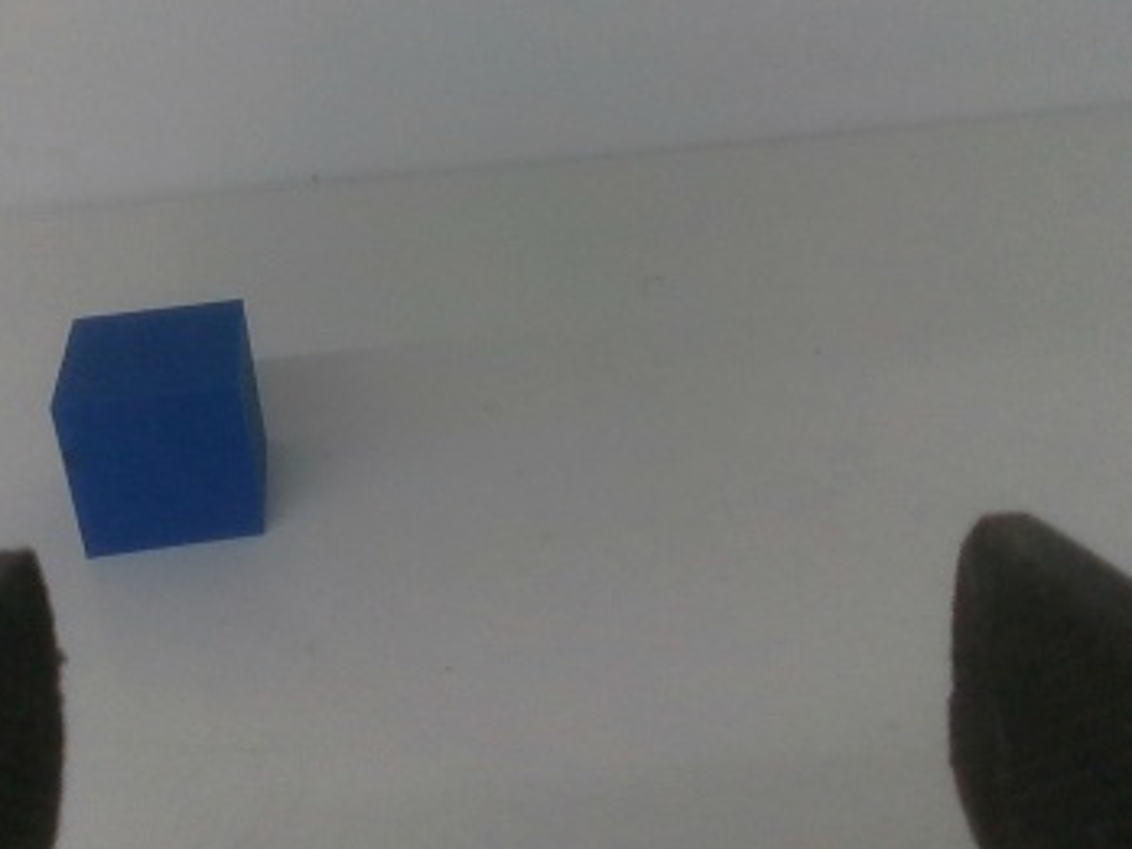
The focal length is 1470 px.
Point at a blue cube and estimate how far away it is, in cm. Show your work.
Location: (157, 408)
Edges: (143, 313), (174, 545)
Span in pixels = √((174 - 143)² + (545 - 313)²) = 234 px
Real span ≈ 6.8 cm
Depth = focal length · real span / span in pixels = 1470 · 6.8 / 234 = 42.7 cm
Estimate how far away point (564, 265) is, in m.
0.560
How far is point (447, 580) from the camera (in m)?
0.397
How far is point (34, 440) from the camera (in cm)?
47.9
